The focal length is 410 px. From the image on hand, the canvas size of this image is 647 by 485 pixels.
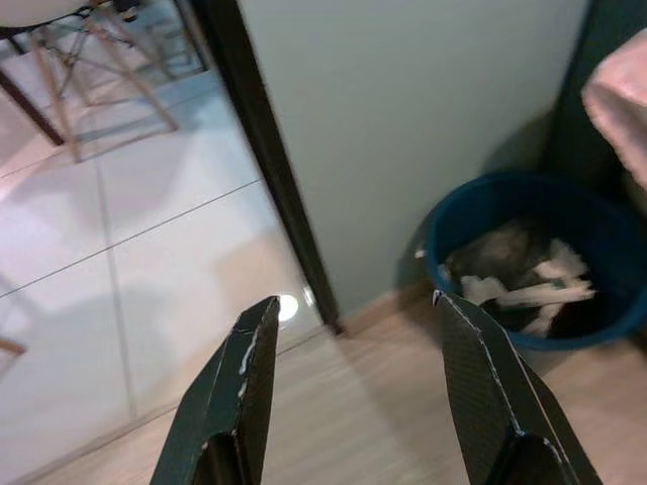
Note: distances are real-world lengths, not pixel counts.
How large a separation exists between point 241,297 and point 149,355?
0.757 feet

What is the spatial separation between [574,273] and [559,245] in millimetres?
55

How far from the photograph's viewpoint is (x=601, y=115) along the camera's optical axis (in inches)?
18.96

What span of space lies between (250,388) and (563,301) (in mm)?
713

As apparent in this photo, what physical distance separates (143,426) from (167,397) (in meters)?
0.07

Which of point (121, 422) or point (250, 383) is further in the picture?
point (121, 422)

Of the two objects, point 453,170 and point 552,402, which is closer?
point 552,402

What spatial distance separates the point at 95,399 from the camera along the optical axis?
2.826 feet

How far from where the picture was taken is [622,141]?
0.48 m

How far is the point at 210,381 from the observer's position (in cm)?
7.4

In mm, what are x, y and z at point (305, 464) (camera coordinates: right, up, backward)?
(-37, -390, -727)

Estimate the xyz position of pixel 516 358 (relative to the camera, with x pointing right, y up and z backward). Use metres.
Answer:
(0.036, -0.022, -0.079)

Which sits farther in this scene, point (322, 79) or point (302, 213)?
point (302, 213)

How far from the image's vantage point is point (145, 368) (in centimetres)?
88.8

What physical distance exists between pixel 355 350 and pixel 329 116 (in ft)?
1.73

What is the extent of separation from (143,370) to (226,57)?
74.3 cm

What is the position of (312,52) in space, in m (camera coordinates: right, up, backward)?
(-0.014, 0.184, -0.399)

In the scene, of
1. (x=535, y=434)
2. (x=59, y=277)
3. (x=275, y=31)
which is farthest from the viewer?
(x=59, y=277)

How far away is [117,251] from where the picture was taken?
43.68 inches

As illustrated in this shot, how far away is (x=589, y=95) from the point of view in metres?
0.48

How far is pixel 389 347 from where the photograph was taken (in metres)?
0.84

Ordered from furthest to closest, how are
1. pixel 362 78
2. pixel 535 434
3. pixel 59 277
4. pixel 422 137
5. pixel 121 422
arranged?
pixel 59 277
pixel 121 422
pixel 422 137
pixel 362 78
pixel 535 434

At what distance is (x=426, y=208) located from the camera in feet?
2.24
